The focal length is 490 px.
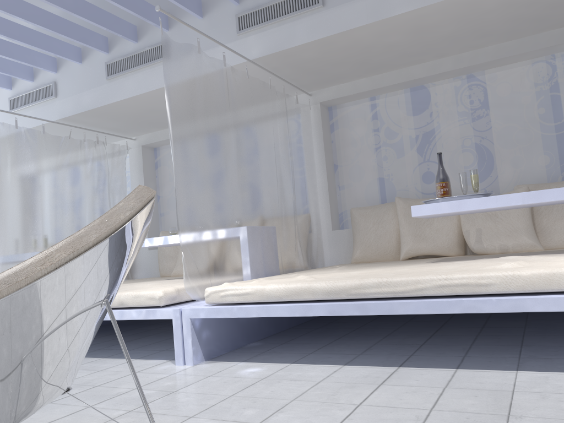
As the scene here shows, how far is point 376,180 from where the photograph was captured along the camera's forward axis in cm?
441

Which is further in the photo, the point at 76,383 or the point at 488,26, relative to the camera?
the point at 488,26

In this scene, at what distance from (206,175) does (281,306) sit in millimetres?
1026

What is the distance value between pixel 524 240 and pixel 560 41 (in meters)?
1.50

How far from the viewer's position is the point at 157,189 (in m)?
5.63

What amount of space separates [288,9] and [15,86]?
3.17 meters

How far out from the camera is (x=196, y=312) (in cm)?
256

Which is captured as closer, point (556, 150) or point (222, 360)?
point (222, 360)

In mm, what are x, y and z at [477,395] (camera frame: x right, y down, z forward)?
(675, 633, 1684)

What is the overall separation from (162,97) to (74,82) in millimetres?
955

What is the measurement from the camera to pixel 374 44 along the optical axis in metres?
3.57

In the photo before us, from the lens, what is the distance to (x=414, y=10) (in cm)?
310

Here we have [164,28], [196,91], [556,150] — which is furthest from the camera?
[164,28]

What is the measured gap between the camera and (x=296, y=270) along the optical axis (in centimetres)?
390

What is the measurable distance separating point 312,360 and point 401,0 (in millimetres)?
2289

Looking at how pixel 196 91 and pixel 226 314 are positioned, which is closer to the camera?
pixel 226 314

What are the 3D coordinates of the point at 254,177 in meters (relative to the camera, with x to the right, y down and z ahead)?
(-0.19, -0.24, 3.43)

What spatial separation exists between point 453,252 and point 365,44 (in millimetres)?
1697

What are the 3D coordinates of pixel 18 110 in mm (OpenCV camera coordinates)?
(-2681, -1023, 4969)

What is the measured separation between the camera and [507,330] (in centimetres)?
274

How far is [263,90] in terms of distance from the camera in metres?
3.74

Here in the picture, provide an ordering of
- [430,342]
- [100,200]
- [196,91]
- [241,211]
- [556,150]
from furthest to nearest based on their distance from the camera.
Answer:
[100,200]
[556,150]
[241,211]
[196,91]
[430,342]

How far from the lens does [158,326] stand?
428 cm
